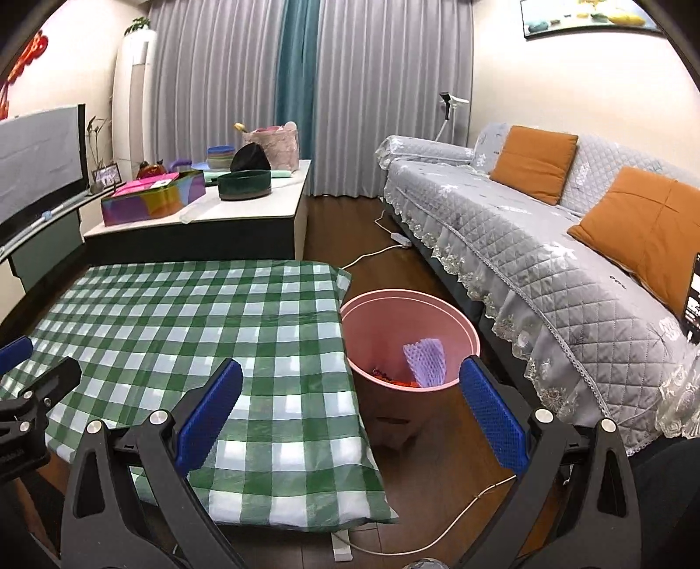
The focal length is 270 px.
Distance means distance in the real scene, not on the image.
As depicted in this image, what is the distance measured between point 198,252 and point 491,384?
582mm

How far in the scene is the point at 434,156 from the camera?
169.5 cm

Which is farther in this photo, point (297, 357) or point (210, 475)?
point (297, 357)

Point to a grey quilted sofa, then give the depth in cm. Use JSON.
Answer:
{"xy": [569, 245], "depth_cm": 47.2}

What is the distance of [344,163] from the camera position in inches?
86.12

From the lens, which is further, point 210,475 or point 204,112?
point 204,112

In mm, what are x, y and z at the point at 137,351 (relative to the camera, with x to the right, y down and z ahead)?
(-314, 94, 299)

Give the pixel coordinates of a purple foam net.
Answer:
[425,361]

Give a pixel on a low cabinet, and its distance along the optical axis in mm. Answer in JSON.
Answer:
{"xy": [210, 219], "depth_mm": 480}

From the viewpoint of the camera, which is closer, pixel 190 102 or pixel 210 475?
pixel 210 475

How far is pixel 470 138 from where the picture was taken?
2.015 meters

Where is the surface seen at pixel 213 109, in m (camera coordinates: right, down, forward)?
(-1.181, -1.544, 1.728)

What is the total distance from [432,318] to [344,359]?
0.263 metres

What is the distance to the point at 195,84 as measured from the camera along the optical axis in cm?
155.3

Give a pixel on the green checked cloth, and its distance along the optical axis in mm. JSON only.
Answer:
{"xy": [197, 333], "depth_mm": 351}

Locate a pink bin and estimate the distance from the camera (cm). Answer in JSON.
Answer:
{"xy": [407, 333], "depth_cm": 56.4}

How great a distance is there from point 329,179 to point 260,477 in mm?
2363

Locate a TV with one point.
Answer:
(40, 162)

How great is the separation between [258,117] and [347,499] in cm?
244.4

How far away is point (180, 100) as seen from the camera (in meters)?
1.593

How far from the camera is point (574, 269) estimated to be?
0.393 metres

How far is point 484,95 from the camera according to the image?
1.654 m

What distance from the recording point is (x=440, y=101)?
1890 millimetres
